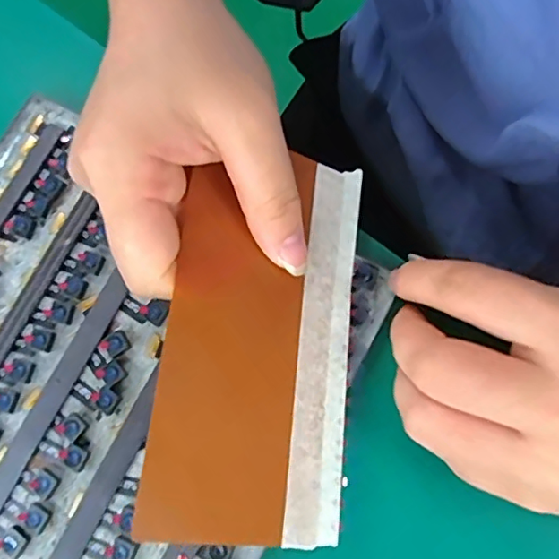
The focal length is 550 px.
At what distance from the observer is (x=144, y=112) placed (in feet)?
0.523

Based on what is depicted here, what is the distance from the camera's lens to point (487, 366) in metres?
0.157

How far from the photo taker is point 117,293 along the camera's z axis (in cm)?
22.2

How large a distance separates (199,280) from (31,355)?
0.094m

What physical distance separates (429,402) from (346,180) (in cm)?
9.1

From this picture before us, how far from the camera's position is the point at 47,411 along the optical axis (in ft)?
0.699

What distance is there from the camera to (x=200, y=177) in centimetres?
17.9

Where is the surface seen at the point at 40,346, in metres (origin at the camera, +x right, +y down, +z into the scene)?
(-0.095, 0.027, 0.217)

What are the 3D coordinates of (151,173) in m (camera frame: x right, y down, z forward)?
(-0.038, -0.032, 0.163)

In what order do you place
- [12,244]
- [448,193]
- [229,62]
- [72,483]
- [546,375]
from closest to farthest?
[546,375] < [229,62] < [72,483] < [12,244] < [448,193]

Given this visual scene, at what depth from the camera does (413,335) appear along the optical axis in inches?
7.01

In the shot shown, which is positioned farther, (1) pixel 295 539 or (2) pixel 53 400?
(2) pixel 53 400

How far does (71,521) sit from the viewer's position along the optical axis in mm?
204

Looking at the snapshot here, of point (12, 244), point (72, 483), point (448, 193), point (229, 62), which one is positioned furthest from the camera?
point (448, 193)

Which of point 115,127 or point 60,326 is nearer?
point 115,127

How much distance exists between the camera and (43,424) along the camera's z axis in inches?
8.36

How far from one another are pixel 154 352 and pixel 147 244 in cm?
6.8

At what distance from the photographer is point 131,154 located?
160 mm

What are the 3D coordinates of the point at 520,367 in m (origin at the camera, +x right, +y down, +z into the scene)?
(0.068, 0.025, 0.154)

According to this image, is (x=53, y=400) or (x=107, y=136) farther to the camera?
(x=53, y=400)

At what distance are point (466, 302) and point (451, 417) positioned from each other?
0.035 metres

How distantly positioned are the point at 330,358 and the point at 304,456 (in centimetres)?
3.4

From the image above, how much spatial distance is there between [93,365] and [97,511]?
55 millimetres
